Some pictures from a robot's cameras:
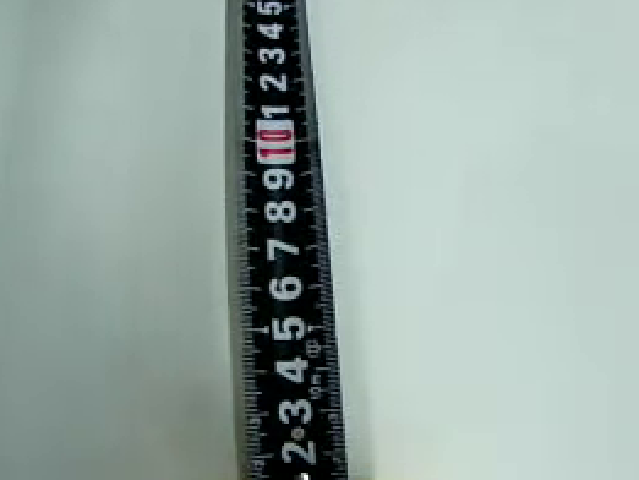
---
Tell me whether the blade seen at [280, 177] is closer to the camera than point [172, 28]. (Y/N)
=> Y
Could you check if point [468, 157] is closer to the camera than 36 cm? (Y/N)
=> Y
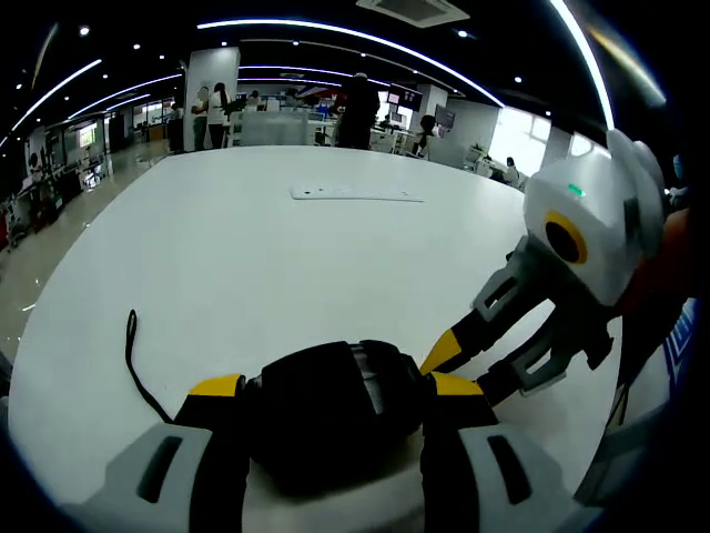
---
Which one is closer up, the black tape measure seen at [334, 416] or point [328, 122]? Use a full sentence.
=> Of the black tape measure seen at [334, 416] and point [328, 122], nearest the camera position is the black tape measure seen at [334, 416].
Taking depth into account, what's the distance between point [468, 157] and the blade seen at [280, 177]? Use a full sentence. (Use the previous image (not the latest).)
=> Measured in 3D, the distance from point [468, 157] to the blade seen at [280, 177] is 5.7 cm.
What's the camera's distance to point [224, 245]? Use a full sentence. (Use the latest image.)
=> The depth at point [224, 245] is 25.6 cm.
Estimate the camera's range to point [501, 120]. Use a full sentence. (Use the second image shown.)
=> The distance between the camera and point [501, 120] comes out to 426.1 cm.
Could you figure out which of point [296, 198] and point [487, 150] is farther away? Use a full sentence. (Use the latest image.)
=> Between point [296, 198] and point [487, 150], the object deeper in the scene is point [487, 150].
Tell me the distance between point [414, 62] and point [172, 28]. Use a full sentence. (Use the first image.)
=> The 3D distance between point [414, 62] and point [172, 28] comes to 8.2 cm.
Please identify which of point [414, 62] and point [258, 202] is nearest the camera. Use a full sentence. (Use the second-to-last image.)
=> Between point [414, 62] and point [258, 202], the one that comes first in depth is point [258, 202].
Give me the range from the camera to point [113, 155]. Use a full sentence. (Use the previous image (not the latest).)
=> The depth at point [113, 155] is 14.8 cm.
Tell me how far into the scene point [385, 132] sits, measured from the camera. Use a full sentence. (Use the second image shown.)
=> Point [385, 132] appears at a camera distance of 306.7 cm.
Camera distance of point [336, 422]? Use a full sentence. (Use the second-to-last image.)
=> From where the picture was taken, point [336, 422] is about 11.8 cm away.
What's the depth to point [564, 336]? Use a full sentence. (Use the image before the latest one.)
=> The z-distance from the camera to point [564, 336] is 13.4 cm.
